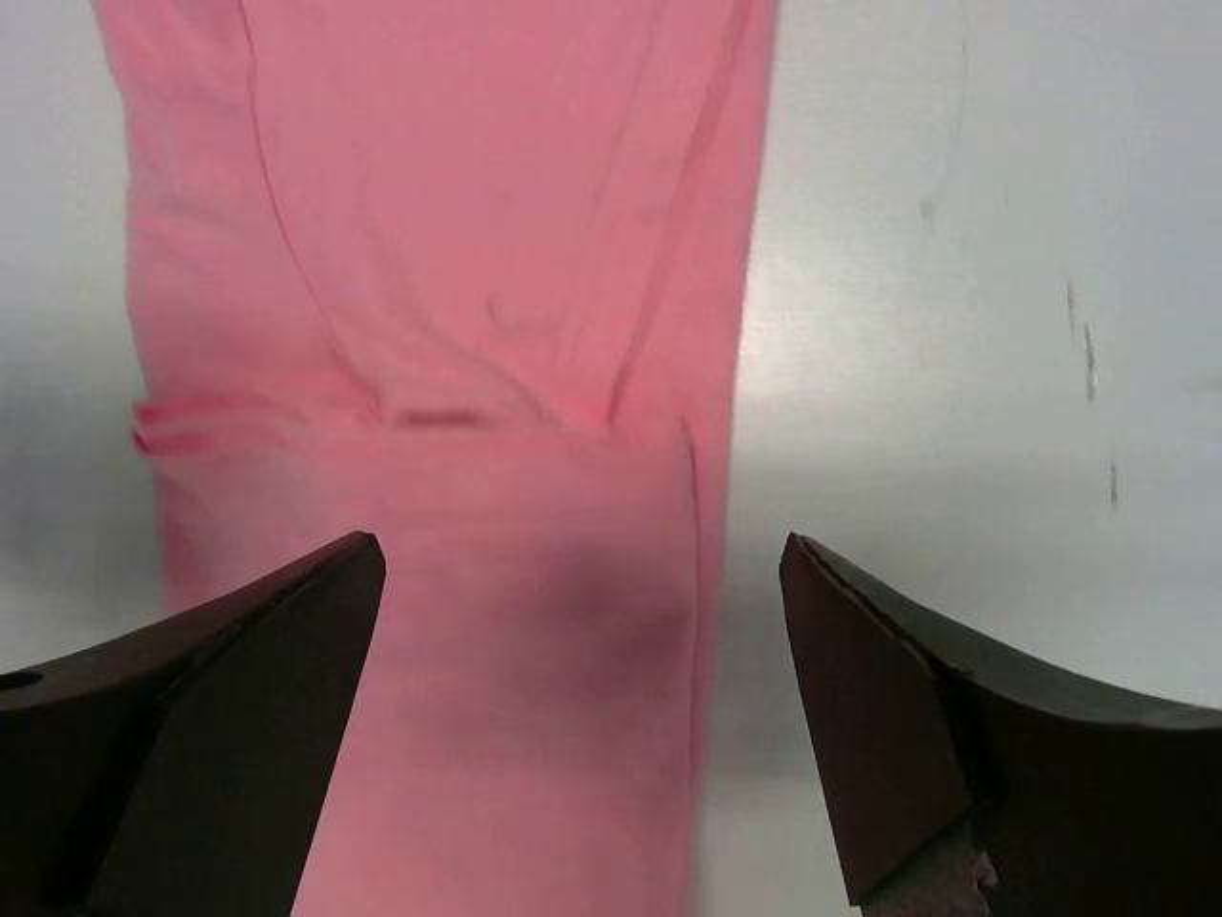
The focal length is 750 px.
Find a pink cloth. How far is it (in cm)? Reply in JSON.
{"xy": [440, 234], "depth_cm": 24.7}
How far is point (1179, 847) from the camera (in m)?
0.051
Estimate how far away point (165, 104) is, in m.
0.258
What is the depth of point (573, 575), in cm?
25.0
